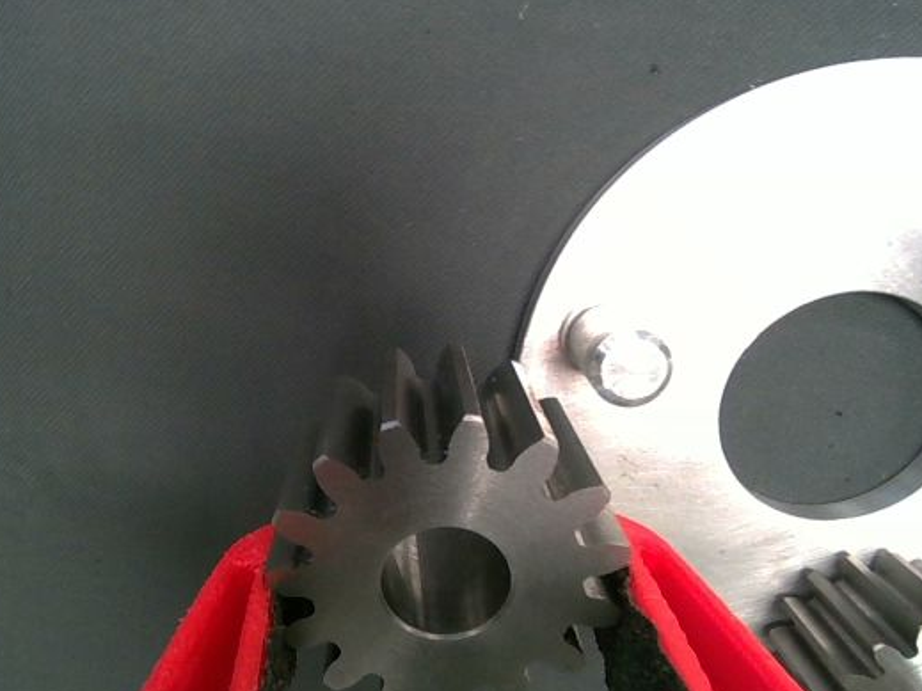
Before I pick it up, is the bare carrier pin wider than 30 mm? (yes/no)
No.
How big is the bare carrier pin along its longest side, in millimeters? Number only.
23
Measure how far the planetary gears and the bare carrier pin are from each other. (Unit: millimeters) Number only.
61
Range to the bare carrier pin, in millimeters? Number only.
130
